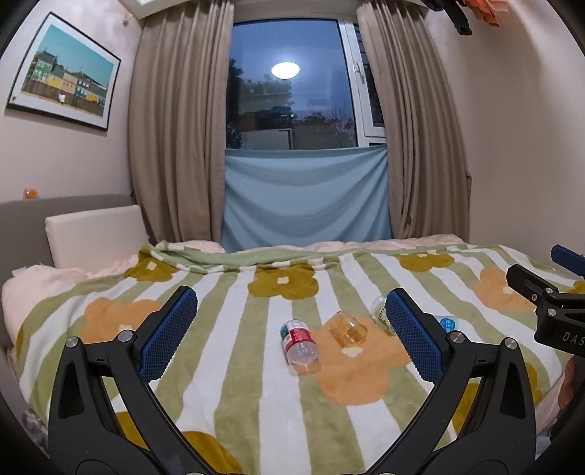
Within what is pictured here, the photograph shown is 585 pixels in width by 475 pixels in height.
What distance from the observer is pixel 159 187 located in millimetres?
1126

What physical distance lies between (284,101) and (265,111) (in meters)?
0.135

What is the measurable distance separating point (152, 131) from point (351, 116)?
1206 millimetres

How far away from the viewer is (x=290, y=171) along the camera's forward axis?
129.3 cm

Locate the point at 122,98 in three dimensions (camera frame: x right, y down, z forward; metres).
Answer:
(-1.046, -0.822, 0.934)

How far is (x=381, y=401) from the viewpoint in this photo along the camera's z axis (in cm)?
26.5

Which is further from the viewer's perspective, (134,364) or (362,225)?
(362,225)

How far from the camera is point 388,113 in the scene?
107.0cm

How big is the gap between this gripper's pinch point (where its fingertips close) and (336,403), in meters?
0.293

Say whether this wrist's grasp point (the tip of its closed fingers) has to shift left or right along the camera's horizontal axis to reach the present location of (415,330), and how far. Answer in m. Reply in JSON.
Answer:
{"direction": "right", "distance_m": 0.051}

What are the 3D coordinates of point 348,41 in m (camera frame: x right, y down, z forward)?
(0.381, -1.231, 1.046)

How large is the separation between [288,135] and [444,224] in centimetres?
118.5

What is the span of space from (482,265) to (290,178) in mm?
1082

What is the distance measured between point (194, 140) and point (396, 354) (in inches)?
48.72

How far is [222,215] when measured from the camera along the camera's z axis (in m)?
1.256

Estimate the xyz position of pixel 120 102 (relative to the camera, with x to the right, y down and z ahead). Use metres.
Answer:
(-1.049, -0.789, 0.928)

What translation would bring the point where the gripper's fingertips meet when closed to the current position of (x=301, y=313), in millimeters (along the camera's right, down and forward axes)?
(31, 194, 464)

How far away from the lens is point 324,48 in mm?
1112

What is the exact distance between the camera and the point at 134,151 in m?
1.037

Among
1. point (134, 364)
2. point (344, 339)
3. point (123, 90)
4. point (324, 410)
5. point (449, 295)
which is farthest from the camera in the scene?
point (123, 90)

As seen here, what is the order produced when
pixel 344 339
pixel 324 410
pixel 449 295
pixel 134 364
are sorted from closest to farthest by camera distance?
pixel 134 364 < pixel 324 410 < pixel 344 339 < pixel 449 295

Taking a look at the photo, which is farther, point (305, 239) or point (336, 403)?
point (305, 239)

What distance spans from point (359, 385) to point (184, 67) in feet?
5.081

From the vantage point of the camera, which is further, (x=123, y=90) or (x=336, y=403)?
(x=123, y=90)

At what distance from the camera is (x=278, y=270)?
2.909 feet

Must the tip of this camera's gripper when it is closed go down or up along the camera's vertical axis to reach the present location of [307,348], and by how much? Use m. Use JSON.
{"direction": "down", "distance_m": 0.187}

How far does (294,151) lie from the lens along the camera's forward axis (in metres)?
1.289
